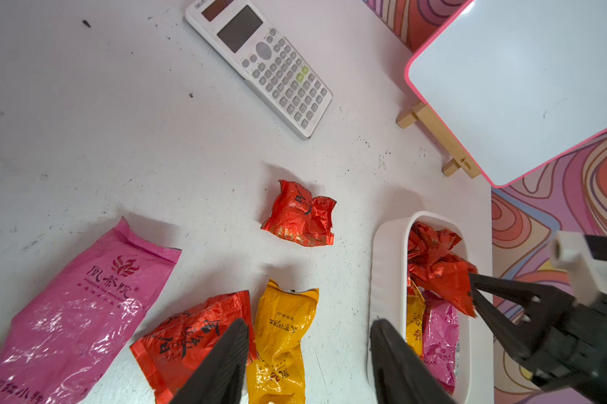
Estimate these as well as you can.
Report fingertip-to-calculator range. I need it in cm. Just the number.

27.1

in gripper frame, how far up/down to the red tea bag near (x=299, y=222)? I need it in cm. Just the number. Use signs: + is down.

5.0

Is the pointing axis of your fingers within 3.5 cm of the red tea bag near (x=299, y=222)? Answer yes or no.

No.

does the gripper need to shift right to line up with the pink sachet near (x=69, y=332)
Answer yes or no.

No.

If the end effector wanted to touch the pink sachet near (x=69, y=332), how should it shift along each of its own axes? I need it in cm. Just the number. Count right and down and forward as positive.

(-15.0, 5.3, 3.8)

